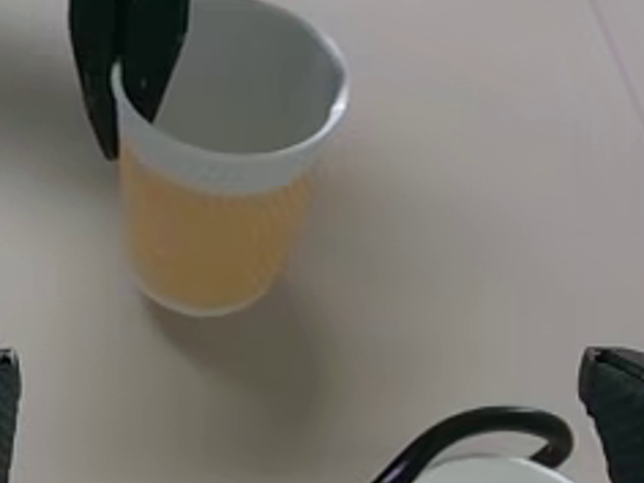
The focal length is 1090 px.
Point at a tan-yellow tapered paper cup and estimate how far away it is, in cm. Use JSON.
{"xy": [227, 184], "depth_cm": 31.7}
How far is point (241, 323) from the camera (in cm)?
39.8
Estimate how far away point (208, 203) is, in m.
0.325
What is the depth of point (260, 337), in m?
0.397
